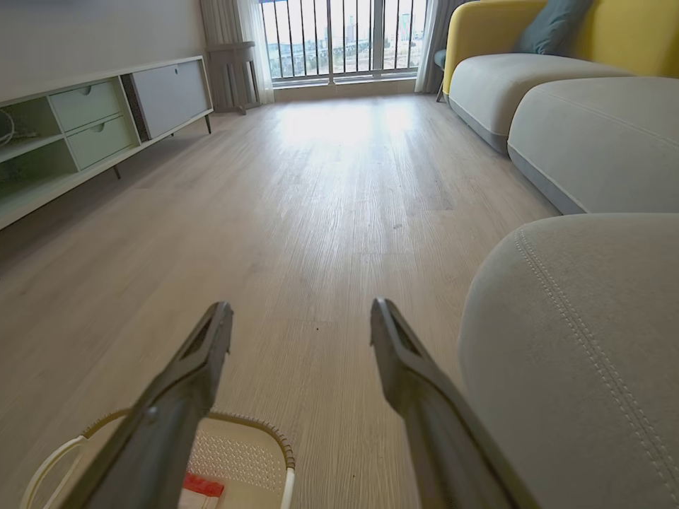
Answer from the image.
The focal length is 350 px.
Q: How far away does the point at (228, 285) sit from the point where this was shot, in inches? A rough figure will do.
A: 37
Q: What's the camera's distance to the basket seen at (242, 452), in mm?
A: 426
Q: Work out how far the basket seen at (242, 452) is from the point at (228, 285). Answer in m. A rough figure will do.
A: 0.58
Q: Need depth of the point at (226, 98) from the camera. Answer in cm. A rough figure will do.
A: 324
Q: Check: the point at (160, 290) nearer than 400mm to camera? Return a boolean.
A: false
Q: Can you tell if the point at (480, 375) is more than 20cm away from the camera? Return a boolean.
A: true
